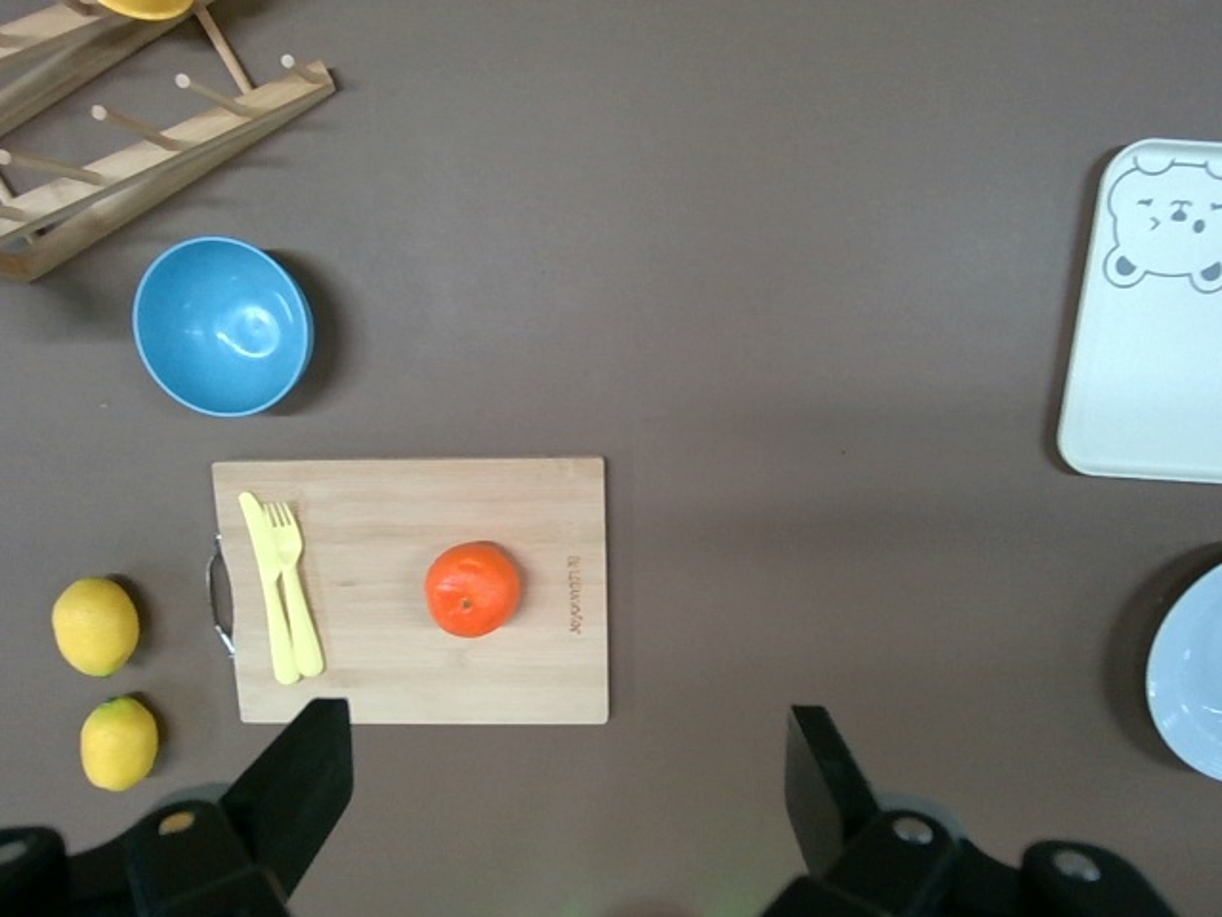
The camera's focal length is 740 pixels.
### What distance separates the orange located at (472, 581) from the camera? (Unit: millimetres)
~573 mm

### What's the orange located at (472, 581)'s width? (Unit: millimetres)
~75 mm

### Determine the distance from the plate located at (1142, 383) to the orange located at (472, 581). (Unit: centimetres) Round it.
~57 cm

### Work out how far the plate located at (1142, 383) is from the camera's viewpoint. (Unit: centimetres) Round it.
~60 cm

